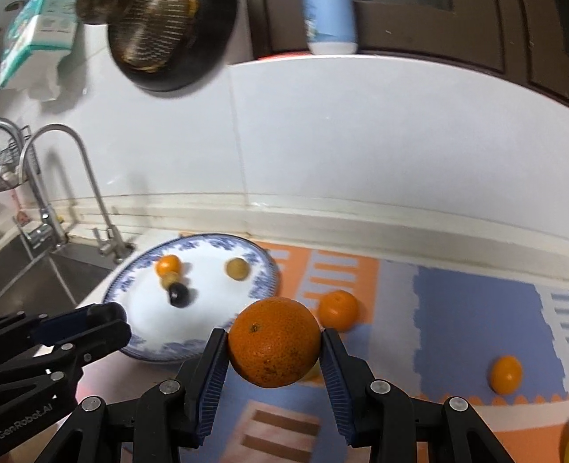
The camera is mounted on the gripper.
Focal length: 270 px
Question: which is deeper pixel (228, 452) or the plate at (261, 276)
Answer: the plate at (261, 276)

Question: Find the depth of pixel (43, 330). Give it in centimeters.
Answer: around 12 cm

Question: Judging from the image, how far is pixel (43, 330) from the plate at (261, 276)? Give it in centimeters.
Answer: around 23 cm

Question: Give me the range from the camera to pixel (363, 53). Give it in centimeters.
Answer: around 28 cm

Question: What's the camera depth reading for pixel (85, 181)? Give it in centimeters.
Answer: around 49 cm

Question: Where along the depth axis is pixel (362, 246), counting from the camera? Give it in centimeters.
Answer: around 35 cm

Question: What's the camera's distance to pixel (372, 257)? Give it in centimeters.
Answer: around 33 cm

